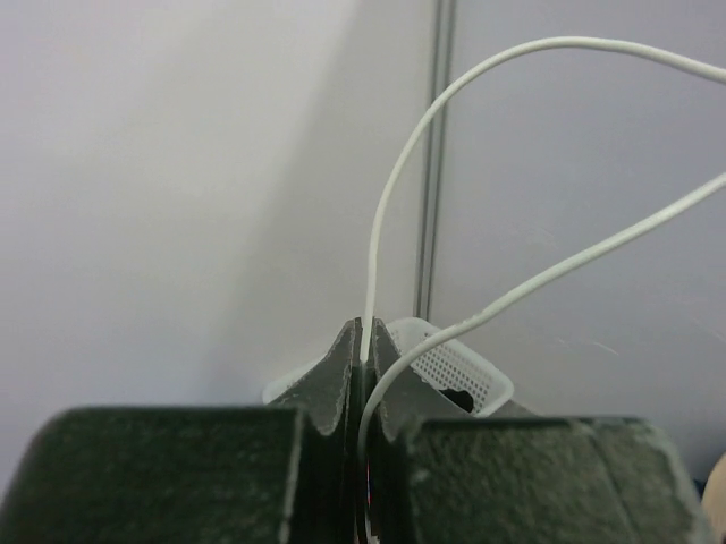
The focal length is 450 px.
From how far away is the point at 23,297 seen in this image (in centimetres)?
44.4

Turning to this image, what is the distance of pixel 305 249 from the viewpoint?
69.1 centimetres

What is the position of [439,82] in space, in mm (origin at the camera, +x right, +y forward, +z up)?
(117, 739, 320)

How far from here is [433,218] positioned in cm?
86.0

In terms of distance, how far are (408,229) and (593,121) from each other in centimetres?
36.2

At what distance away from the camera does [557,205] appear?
2.258 ft

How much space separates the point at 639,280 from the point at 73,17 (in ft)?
2.441

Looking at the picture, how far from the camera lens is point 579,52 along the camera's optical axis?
0.592 m

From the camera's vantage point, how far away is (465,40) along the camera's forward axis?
698 millimetres

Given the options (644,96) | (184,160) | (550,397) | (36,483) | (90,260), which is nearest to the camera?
(36,483)

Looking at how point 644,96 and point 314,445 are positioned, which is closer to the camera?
point 314,445

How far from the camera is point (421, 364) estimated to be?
0.884 meters

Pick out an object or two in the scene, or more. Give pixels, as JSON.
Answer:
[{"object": "white cable", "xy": [369, 300]}]

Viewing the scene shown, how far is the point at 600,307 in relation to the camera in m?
0.695

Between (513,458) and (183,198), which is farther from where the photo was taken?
(183,198)

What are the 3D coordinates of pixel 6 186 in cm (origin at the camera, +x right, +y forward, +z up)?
(-33.5, 40.4, 8.0)

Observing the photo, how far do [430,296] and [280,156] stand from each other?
48.2 centimetres

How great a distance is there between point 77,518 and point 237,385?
0.709m
